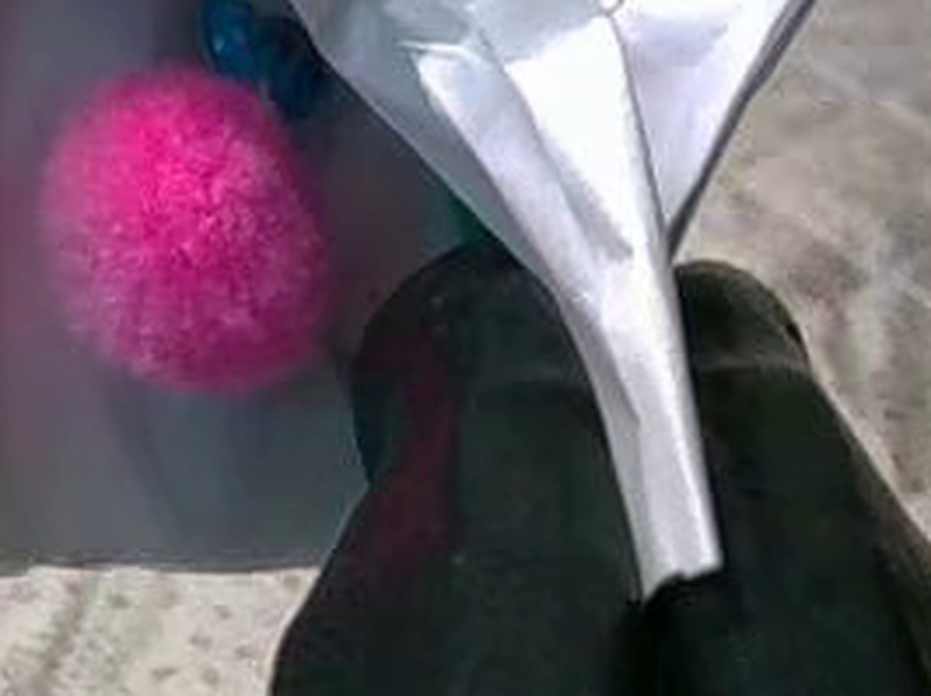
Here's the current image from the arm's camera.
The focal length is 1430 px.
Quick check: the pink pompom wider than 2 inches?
No
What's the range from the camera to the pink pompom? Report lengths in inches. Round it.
Approx. 4 inches
